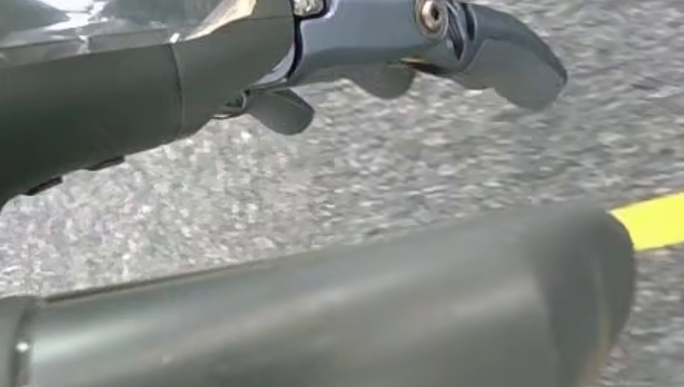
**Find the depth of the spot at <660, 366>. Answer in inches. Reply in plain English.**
About 23.4 in from the camera.

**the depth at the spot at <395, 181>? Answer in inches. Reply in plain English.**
Maybe 27.1 in.

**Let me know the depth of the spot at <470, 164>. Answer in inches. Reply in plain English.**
26.3 in.

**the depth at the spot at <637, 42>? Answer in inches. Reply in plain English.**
It's roughly 25.0 in from the lens.

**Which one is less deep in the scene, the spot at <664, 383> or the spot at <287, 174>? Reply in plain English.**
The spot at <664, 383> is in front.

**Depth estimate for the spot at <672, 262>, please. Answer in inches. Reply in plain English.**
23.7 in or so.

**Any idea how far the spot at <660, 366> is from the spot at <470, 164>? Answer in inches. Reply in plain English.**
Approximately 10.5 in.

